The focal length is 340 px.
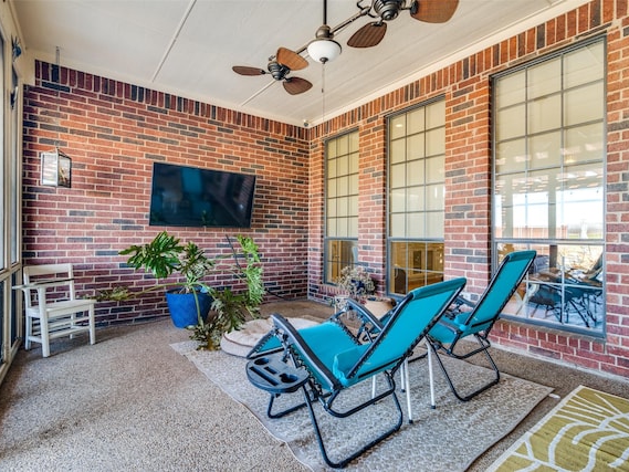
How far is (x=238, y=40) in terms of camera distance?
3.28 metres

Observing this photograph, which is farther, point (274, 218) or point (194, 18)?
point (274, 218)

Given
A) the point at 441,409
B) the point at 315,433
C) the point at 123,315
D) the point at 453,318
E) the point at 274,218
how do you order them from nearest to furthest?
1. the point at 315,433
2. the point at 441,409
3. the point at 453,318
4. the point at 123,315
5. the point at 274,218

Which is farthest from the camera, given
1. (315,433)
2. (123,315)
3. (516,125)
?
(123,315)

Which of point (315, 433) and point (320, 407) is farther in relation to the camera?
point (320, 407)

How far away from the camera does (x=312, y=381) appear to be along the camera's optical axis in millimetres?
1829

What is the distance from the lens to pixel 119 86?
163 inches

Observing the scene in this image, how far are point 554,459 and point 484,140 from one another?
105 inches

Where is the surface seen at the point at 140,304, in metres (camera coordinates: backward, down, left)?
(-4.29, 0.85, 2.15)

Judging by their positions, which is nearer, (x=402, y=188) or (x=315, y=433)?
(x=315, y=433)

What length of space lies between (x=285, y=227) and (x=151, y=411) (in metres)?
3.64

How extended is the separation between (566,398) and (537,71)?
2715 millimetres

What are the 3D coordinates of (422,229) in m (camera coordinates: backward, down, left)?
(-4.03, -0.08, -1.29)

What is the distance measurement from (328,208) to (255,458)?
13.7ft

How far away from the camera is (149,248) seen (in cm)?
343

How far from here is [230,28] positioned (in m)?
3.09

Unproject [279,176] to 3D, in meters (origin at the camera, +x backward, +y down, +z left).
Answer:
(-5.44, -0.95, 0.56)

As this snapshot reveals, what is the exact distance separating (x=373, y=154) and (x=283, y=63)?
2.14 meters

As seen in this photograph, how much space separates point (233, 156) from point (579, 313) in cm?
441

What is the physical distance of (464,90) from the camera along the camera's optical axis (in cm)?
347

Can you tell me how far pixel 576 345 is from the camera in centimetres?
273

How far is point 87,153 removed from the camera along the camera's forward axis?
3959mm

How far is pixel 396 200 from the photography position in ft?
14.3
